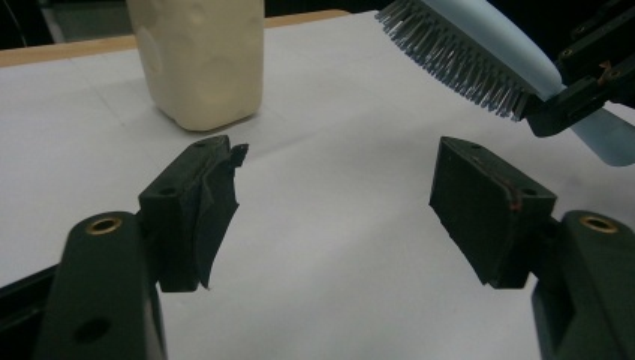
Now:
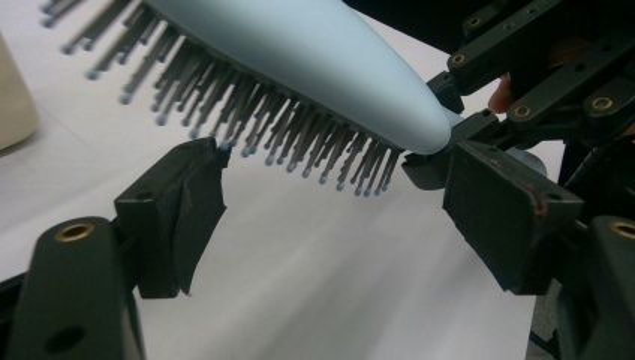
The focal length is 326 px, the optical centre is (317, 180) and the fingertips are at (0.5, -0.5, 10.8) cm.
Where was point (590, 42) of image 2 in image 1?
out of view
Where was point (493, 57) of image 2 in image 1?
[595, 49]
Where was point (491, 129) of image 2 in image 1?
[591, 88]
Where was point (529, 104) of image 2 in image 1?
[619, 69]
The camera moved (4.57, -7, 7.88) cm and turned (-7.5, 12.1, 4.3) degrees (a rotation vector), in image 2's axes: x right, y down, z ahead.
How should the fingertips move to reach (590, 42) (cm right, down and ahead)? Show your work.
Match in image 1: out of view, so can't triangulate
Depth ≈ 13.5 cm
Right of the camera = (x − centre x) × depth ÷ focal length = (590 − 317) × 13.5 ÷ 326 = 11.3 cm
Down from the camera = (y − centre y) × depth ÷ focal length = (42 − 180) × 13.5 ÷ 326 = -5.7 cm
Offset = (right, down, depth) − fingertips = (11.3, -5.7, 13.5) − (0.5, -0.5, 10.8) = (10.8, -5.2, 2.7) cm
If I closed now, would that point be between the fingertips? no
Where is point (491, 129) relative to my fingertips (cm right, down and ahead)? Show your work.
Match in image 1: (591, 88)
Lens distortion: small
With the camera's turn undone = (591, 88) rotated by (7.5, -12.1, -4.3) degrees = (491, 40)
Shift in y = 40 − 129 = -89 px
Pixels from centre = 40 − 180 = -140 px
Depth = (focal length × move down − pixels from centre × move ahead) ÷ shift = (326 × (-7) − (-140) × 7.88) ÷ (-89) = (-2282 − (-1103.2)) ÷ (-89) = -1178.8 ÷ (-89) = 13.2 cm
Right of the camera = (x − centre x) × depth ÷ focal length = (491 − 317) × 13.2 ÷ 326 = 7.0 cm
Down from the camera = (y − centre y) × depth ÷ focal length = (129 − 180) × 13.2 ÷ 326 = -2.1 cm
Offset = (right, down, depth) − fingertips = (7.0, -2.1, 13.2) − (0.5, -0.5, 10.8) = (6.5, -1.6, 2.4) cm
If I closed now, would that point be between the fingertips? no
